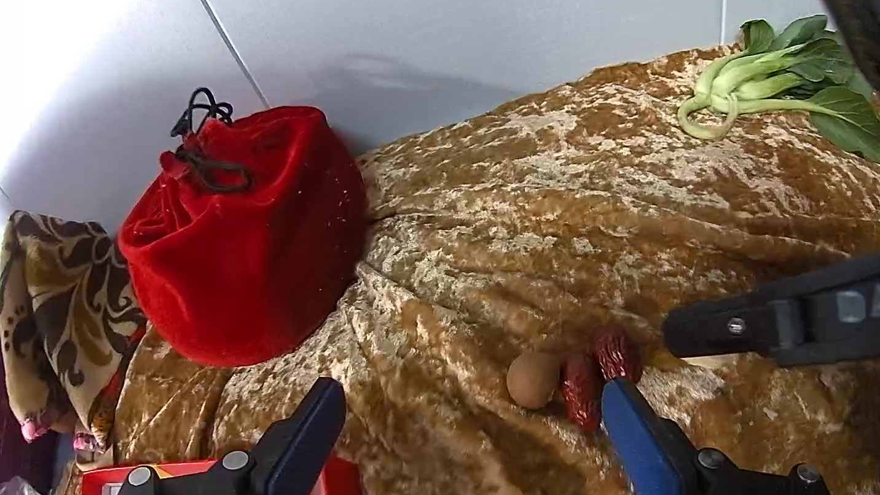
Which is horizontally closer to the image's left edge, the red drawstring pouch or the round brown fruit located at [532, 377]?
the red drawstring pouch

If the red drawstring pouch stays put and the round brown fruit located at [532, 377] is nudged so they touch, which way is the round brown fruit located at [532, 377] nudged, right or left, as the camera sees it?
left

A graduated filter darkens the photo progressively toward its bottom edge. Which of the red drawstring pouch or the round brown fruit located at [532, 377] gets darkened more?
the round brown fruit

